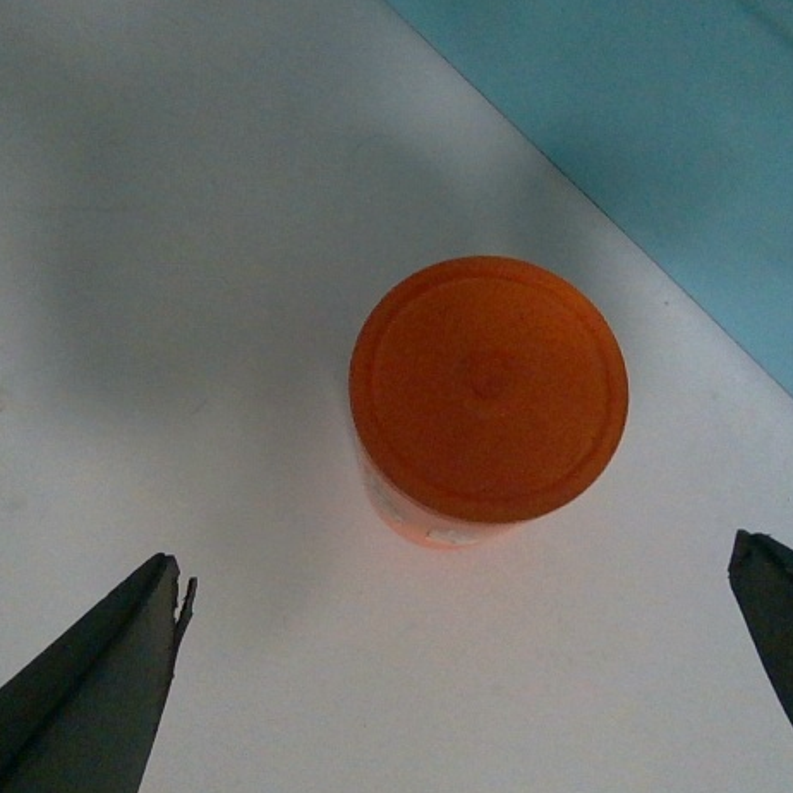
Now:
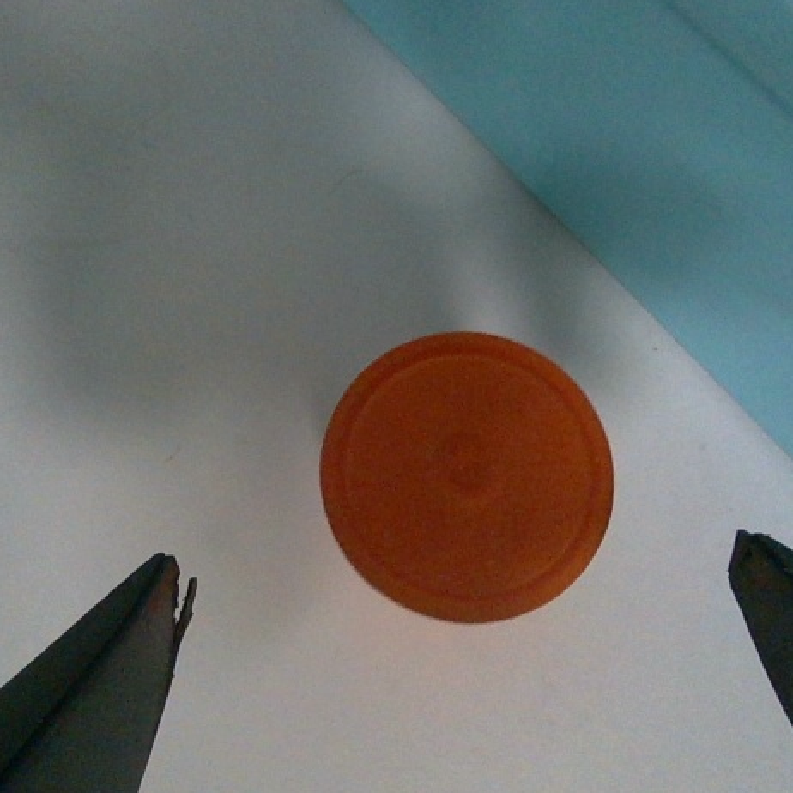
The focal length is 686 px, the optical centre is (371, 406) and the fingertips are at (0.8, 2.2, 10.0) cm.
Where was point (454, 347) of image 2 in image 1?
[477, 270]
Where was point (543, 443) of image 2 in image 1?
[558, 356]
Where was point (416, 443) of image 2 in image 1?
[441, 357]
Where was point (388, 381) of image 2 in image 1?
[412, 300]
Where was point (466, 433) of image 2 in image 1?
[488, 348]
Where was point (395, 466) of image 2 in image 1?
[421, 378]
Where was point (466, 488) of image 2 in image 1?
[488, 398]
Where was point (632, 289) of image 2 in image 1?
[643, 245]
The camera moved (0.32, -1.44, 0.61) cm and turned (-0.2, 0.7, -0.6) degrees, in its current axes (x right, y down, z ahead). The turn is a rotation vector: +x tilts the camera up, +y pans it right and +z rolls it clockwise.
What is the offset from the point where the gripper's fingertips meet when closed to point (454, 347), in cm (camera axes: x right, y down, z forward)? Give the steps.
Same point in image 1: (477, 270)
Lens distortion: small
With the camera's turn undone = (477, 270) rotated by (0.2, -0.7, 0.6) degrees = (470, 269)
Shift in y = 269 - 347 = -78 px
Pixels from centre = 269 - 406 = -137 px
Depth = (focal length · move down - pixels from centre · move ahead) / shift = (686 · (-1.44) - (-137) · 0.61) / (-78) = (-987.84 - (-83.57)) / (-78) = -904.27 / (-78) = 11.6 cm
Right of the camera = (x - centre x) · depth / focal length = (454 - 371) · 11.6 / 686 = 1.4 cm
Down from the camera = (y - centre y) · depth / focal length = (347 - 406) · 11.6 / 686 = -1.0 cm
From the fingertips = (right, down, depth) - fingertips = (1.4, -1.0, 11.6) - (0.8, 2.2, 10.0) = (0.6, -3.2, 1.6) cm
Is that point where the fingertips would close? no
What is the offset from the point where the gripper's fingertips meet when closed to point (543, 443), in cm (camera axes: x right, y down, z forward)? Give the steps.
Same point in image 1: (558, 356)
Lens distortion: small
With the camera's turn undone = (558, 356) rotated by (0.2, -0.7, 0.6) degrees = (550, 356)
Shift in y = 356 - 443 = -87 px
Pixels from centre = 356 - 406 = -50 px
Depth = (focal length · move down - pixels from centre · move ahead) / shift = (686 · (-1.44) - (-50) · 0.61) / (-87) = (-987.84 - (-30.5)) / (-87) = -957.34 / (-87) = 11.0 cm
Right of the camera = (x - centre x) · depth / focal length = (543 - 371) · 11.0 / 686 = 2.8 cm
Down from the camera = (y - centre y) · depth / focal length = (443 - 406) · 11.0 / 686 = 0.6 cm
From the fingertips = (right, down, depth) - fingertips = (2.8, 0.6, 11.0) - (0.8, 2.2, 10.0) = (2.0, -1.6, 1.0) cm
Is that point where the fingertips would close? no
